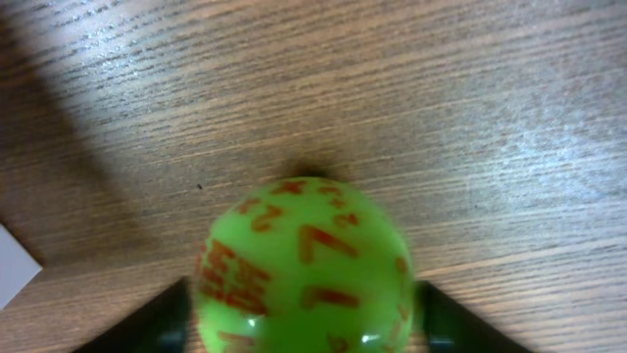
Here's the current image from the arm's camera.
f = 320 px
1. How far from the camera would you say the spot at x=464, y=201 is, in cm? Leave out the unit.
12.3
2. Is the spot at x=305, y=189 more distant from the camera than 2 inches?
yes
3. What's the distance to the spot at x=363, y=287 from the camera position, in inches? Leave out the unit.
2.8
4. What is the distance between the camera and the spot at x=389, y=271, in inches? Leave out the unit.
3.0
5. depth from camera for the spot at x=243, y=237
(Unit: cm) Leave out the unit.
8.0
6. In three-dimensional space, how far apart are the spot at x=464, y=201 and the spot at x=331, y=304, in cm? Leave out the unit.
7.9
